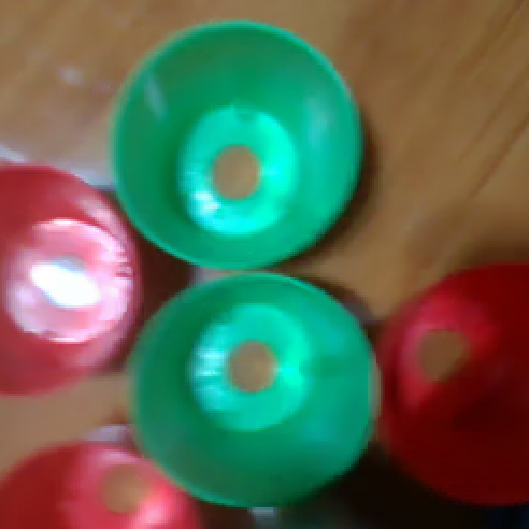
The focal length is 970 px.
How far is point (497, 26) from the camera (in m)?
0.38
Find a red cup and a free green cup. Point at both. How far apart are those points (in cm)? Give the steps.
Red cup: at (18, 284), depth: about 40.2 cm
Free green cup: at (252, 422), depth: about 40.0 cm
Gap across the image: about 11.2 cm
Depth gap = 40.2 - 40.0 = 0.2 cm
Distance = sqrt(gap across the image^2 + depth gap^2) = sqrt(11.2^2 + 0.2^2) = 11.2 cm
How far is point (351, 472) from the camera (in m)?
0.40
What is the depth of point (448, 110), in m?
0.39
